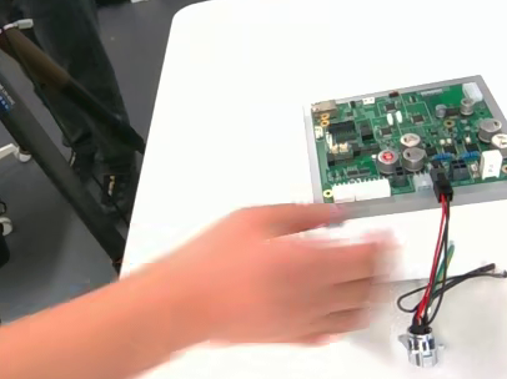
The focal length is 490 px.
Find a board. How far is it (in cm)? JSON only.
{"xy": [345, 140], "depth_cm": 51.3}
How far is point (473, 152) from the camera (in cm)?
46.6
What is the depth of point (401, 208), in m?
0.440
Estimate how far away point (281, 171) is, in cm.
70.3
